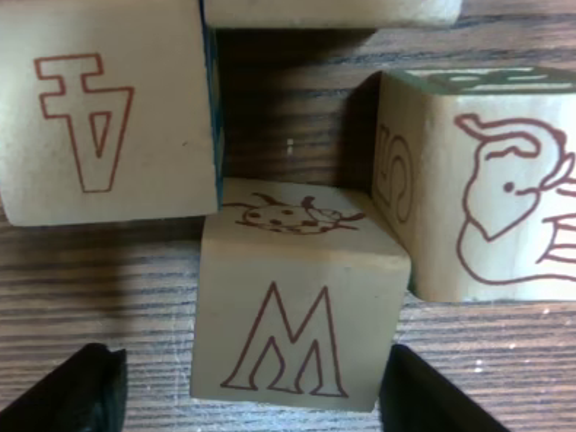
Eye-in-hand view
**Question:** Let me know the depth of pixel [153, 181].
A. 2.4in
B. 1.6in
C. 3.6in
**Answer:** A

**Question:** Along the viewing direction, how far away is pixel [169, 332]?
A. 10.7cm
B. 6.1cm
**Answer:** A

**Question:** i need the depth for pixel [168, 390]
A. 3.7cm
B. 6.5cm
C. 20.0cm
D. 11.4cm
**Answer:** D

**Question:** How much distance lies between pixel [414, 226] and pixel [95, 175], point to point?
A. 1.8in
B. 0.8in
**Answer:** A

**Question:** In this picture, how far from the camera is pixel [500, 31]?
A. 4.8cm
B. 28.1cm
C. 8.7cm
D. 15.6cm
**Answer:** C

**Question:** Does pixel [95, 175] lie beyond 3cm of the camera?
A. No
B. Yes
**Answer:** B

